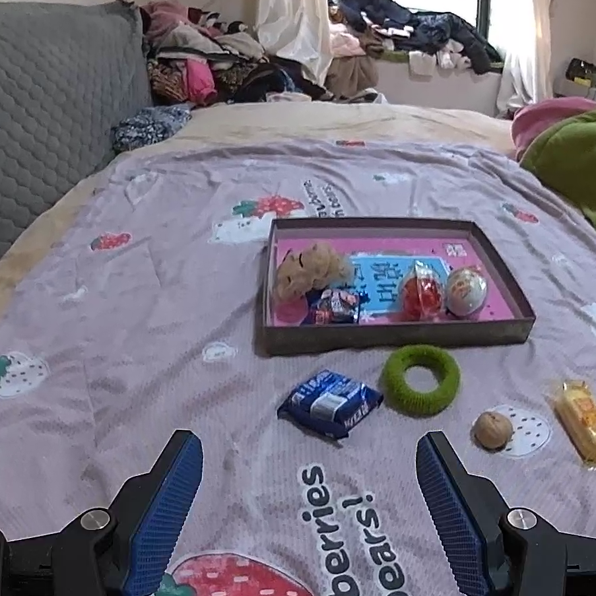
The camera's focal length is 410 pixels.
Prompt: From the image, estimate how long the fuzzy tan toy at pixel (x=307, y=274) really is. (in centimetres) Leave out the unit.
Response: 8.4

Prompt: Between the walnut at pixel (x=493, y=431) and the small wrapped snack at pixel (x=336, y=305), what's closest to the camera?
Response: walnut

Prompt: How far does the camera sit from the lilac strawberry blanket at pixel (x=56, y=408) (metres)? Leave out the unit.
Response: 0.335

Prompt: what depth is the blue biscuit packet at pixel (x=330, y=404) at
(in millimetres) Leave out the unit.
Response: 328

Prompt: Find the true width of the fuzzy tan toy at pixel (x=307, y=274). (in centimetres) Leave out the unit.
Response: 4.6

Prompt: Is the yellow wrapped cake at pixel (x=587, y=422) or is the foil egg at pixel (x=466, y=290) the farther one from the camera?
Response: foil egg

